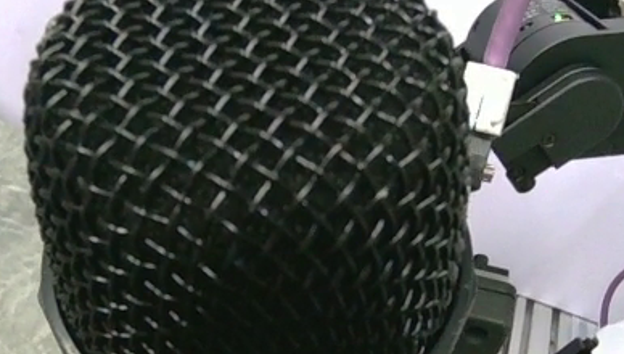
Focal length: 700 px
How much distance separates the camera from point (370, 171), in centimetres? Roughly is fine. ~6 cm
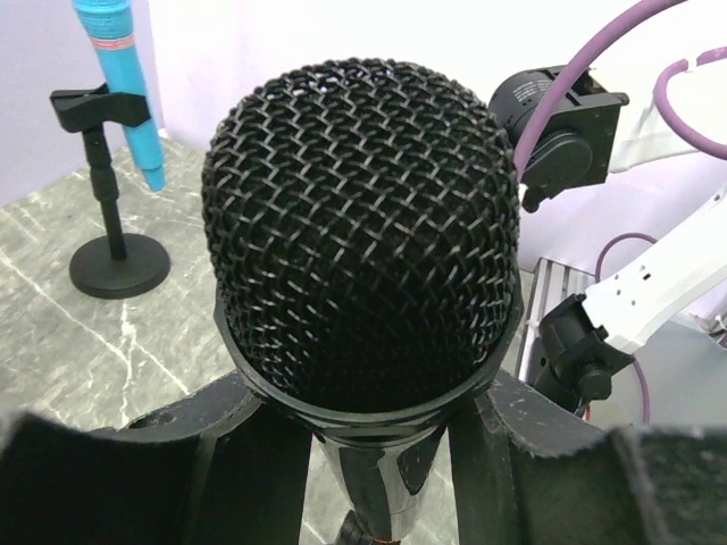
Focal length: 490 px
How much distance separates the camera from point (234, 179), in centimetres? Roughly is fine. ~7 cm
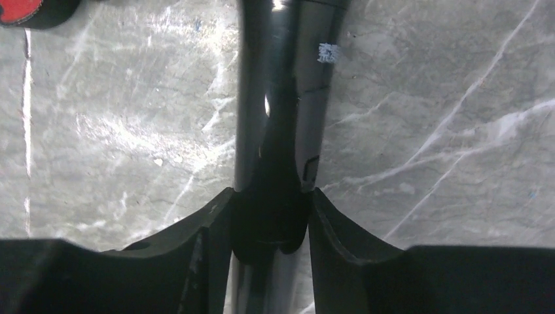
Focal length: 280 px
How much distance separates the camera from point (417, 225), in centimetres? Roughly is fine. ~16 cm
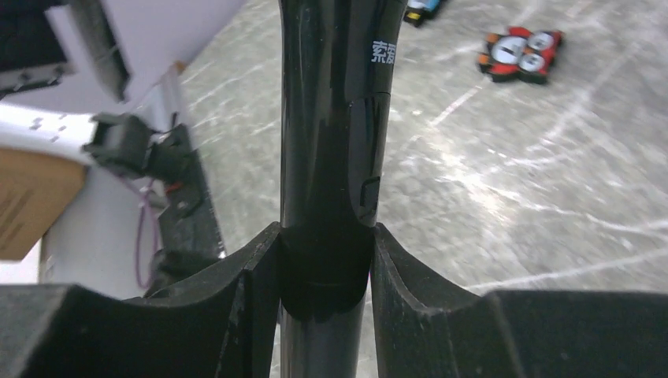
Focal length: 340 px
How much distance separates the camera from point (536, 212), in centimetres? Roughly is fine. ~30 cm
